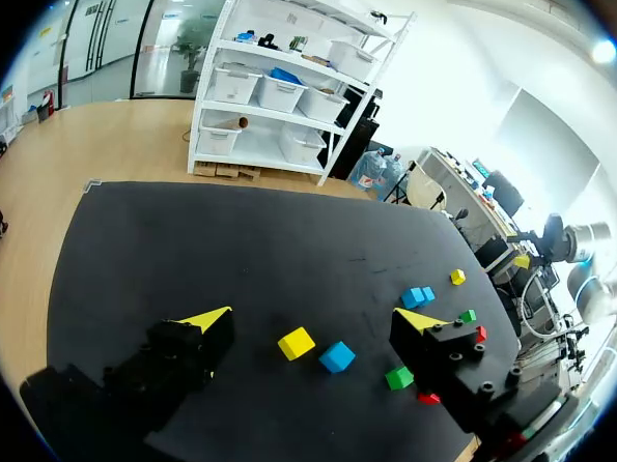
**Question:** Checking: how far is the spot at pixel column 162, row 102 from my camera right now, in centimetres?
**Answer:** 198.4 cm from the camera.

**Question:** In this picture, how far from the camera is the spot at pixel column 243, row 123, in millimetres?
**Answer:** Roughly 1264 mm.

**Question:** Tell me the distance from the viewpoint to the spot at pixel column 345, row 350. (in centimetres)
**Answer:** I'd say 25.1 cm.

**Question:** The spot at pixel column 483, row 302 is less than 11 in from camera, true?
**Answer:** No

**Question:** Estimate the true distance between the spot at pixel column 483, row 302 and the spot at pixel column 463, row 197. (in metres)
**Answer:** Estimated: 2.651 m.

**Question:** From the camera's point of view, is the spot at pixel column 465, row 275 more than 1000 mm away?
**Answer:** No

